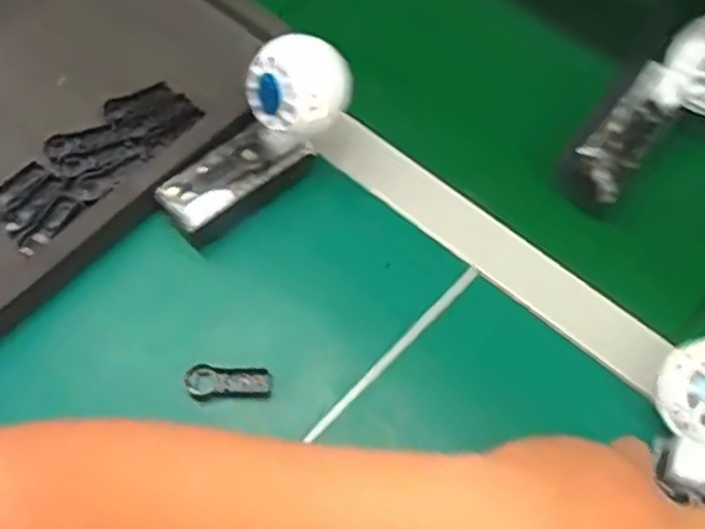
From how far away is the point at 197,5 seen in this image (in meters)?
0.775

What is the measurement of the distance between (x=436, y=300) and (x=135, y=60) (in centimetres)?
40.5

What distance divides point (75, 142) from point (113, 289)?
0.422ft

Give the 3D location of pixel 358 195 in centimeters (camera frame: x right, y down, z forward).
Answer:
(0.3, -4.7, 53.0)

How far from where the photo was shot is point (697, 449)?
1.368 feet

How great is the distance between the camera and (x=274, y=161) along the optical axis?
20.79 inches

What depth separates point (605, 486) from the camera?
332 mm

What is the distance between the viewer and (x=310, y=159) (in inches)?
20.96

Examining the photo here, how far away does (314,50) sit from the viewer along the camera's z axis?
1.637 ft

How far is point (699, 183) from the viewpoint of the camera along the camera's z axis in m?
0.595

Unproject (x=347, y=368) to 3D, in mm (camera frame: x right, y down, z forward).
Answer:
(-4, 68, 475)

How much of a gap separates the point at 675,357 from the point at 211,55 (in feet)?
1.838

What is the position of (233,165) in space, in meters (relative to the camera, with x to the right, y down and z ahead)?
(-0.083, -0.067, 0.521)

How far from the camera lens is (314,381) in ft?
1.545

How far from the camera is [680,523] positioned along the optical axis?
340mm

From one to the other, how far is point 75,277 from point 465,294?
26.6cm

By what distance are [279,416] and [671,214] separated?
0.360 metres
